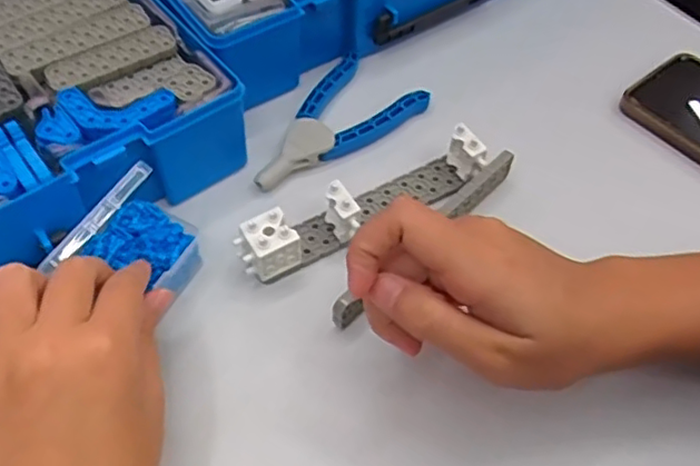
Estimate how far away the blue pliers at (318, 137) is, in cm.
42.4
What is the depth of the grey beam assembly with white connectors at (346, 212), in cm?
37.6
